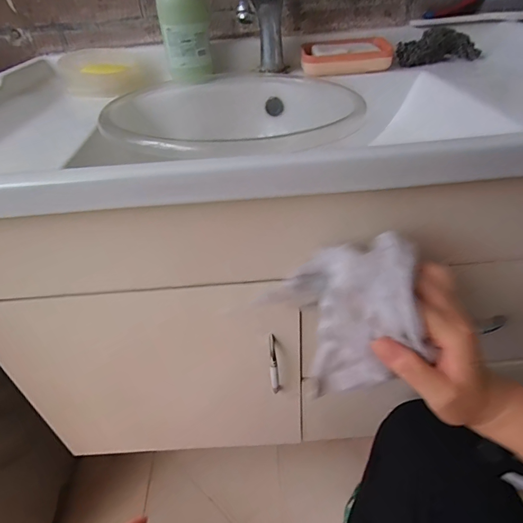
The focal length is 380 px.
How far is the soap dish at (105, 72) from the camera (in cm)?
61.6
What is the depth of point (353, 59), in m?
0.60
